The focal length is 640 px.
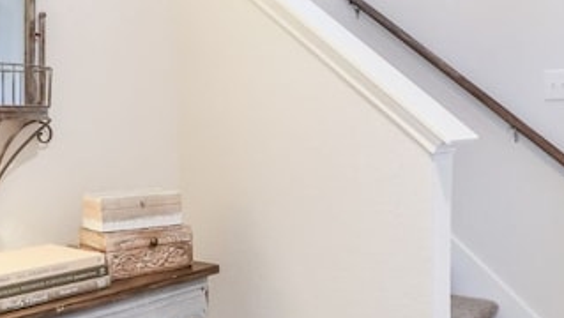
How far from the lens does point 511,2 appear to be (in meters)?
2.59

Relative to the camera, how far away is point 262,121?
1.88m

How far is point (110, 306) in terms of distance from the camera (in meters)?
1.54

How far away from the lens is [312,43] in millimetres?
1742

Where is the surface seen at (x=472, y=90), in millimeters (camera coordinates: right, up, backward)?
(818, 291, -2666)

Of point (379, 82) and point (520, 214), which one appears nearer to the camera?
point (379, 82)

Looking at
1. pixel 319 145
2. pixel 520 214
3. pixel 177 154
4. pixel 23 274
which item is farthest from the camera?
pixel 520 214

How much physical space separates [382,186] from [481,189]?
1261 mm

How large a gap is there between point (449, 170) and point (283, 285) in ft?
1.95

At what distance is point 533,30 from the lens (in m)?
2.54

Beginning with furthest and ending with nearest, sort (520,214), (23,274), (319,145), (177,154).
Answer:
(520,214)
(177,154)
(319,145)
(23,274)

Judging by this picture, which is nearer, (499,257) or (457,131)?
(457,131)

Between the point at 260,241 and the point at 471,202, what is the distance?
4.08ft

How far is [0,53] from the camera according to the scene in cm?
169

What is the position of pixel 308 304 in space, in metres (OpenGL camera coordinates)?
(0.08, -0.40, -1.83)

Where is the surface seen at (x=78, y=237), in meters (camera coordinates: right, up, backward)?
(-0.53, -0.21, -1.85)

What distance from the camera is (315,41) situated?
1.73 m

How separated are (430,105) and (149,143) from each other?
90cm

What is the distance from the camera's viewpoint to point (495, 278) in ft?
8.87

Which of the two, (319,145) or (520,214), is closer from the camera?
(319,145)

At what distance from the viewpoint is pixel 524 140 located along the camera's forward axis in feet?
8.52

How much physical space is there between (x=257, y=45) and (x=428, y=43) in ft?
4.06

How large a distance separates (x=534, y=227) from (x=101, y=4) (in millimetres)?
1851
